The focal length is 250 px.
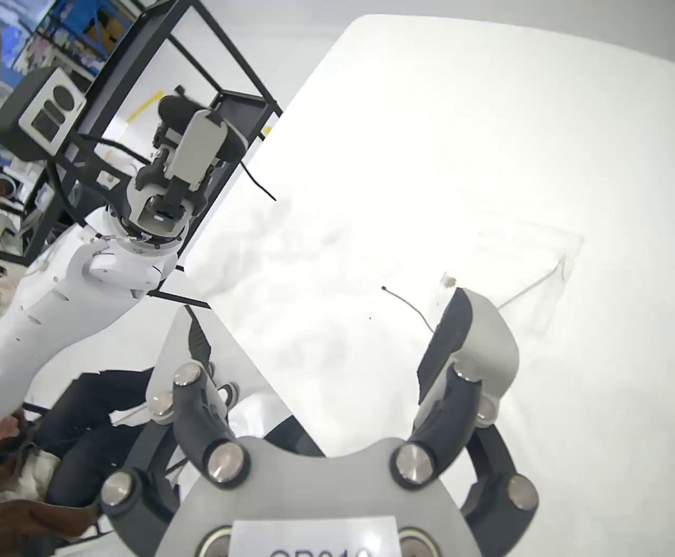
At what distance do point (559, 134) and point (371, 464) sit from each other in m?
0.392

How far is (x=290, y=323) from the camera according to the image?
1.163 feet

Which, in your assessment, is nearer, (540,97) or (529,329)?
(529,329)

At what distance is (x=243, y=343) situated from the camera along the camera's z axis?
1.260 ft

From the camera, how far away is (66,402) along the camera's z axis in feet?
2.502

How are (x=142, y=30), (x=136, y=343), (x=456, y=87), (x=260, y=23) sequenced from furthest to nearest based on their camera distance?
(x=260, y=23) > (x=136, y=343) > (x=142, y=30) > (x=456, y=87)

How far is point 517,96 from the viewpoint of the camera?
29.1 cm

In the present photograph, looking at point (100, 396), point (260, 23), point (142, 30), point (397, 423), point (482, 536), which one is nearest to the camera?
point (482, 536)

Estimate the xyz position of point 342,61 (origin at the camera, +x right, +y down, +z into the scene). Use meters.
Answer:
(0.036, -0.409, 0.438)

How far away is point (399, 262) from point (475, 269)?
0.272 ft

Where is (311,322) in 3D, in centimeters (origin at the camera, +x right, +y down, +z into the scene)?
(-1.7, 5.3, 34.1)

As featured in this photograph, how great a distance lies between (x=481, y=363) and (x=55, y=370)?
250.2 centimetres

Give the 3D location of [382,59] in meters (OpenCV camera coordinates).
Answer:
(0.101, -0.382, 0.403)

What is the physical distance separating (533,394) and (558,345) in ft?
0.169

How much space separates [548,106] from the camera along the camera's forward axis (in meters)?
0.271

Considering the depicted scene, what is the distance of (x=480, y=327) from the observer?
8.4 centimetres

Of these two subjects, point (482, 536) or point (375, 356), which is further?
point (375, 356)

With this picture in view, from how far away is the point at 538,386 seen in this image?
0.737 feet

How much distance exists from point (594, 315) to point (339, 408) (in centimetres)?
27.5

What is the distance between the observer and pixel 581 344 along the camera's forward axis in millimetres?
216

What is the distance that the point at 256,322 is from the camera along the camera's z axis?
381 mm

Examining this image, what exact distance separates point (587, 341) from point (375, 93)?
1.405 feet

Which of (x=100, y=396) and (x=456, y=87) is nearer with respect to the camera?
(x=456, y=87)
